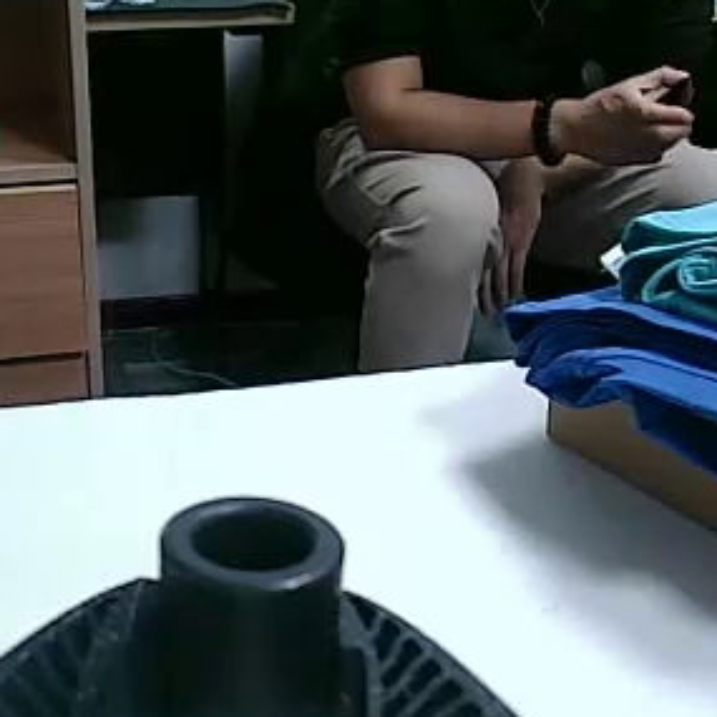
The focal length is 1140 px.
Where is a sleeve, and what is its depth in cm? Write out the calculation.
Position in the image: (245, 690)
Edge pixels: (153, 680), (339, 685)
Apparent size = √((339 − 153)² + (685 − 680)²) = 186 px
Actual size ≈ 2.1 cm
Distance from the camera = focal length × actual size ÷ apparent size = 1140 × 2.1 ÷ 186 = 12.9 cm
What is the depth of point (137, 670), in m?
0.125
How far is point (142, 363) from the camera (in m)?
1.766
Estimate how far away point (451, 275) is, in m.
1.191
